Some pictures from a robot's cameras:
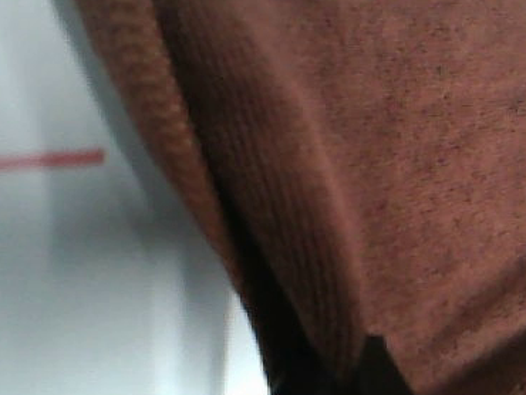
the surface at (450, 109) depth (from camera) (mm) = 181
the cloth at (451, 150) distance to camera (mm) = 183
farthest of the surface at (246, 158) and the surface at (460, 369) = surface at (460, 369)
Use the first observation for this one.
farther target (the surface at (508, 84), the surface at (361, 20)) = surface at (508, 84)
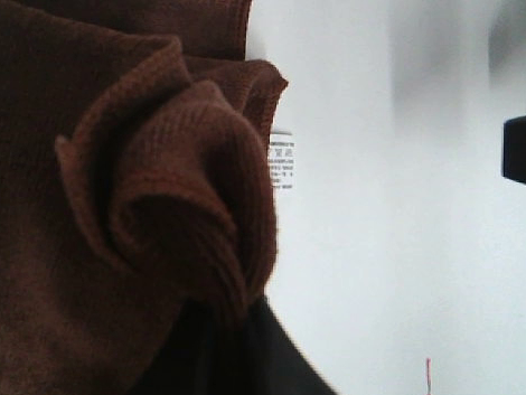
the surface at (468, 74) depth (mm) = 304
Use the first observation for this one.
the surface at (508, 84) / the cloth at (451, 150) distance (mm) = 33
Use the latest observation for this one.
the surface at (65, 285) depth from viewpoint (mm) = 172
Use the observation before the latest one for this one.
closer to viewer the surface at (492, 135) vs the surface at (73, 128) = surface at (73, 128)
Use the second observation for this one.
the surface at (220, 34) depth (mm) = 208
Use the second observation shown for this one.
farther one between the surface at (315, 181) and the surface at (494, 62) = surface at (494, 62)
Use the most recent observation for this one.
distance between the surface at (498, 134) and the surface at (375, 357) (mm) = 144
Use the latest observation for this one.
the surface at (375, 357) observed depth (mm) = 301
